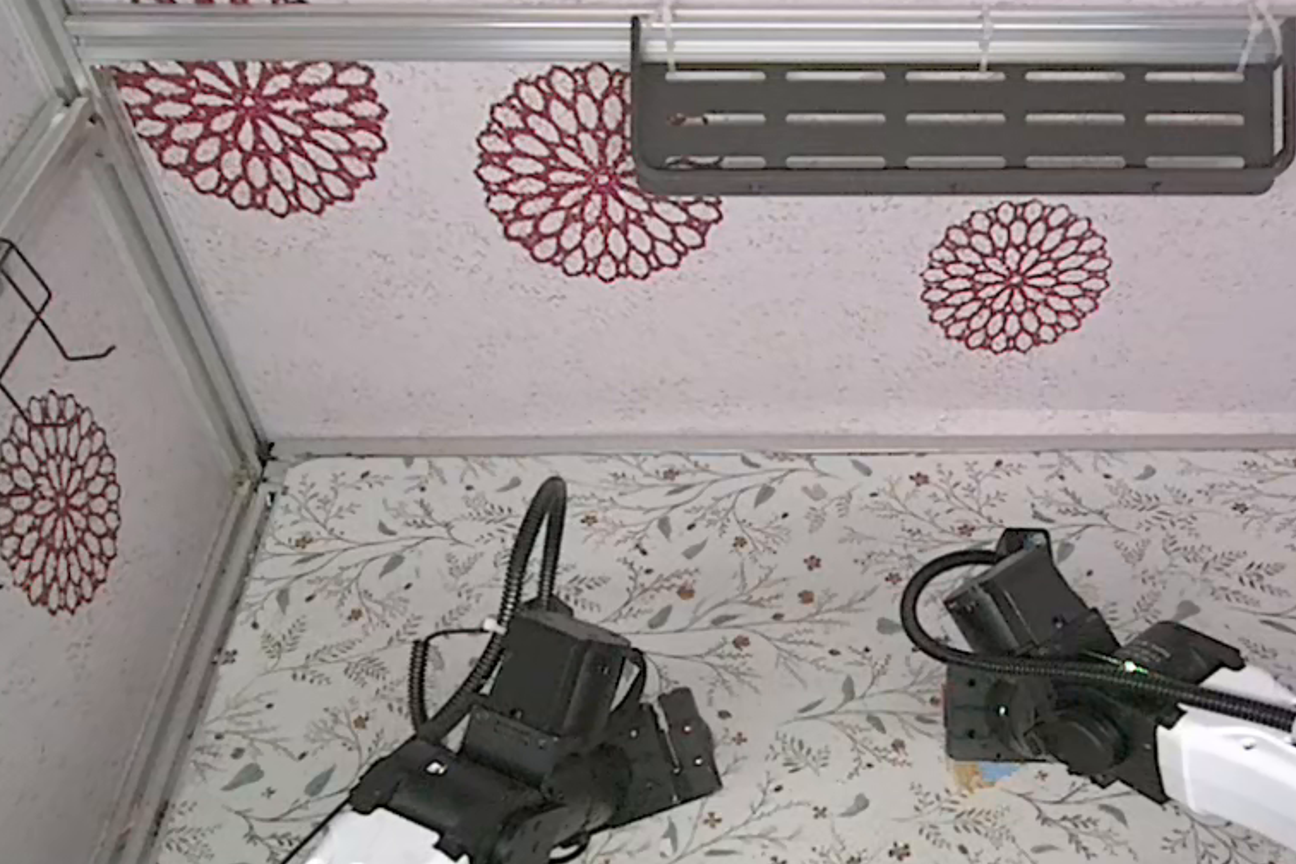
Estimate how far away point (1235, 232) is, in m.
1.115
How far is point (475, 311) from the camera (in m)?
1.160
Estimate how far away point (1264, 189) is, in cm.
95.9
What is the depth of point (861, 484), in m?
1.217
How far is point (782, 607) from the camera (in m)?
1.119
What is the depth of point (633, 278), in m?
1.141
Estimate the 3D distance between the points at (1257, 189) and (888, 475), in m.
0.417
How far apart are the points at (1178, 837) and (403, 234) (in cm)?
81.1
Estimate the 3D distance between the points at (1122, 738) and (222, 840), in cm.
71.0
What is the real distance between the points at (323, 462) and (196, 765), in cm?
35.6
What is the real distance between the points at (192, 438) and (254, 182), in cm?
27.2
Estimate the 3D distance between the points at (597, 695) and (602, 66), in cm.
56.2
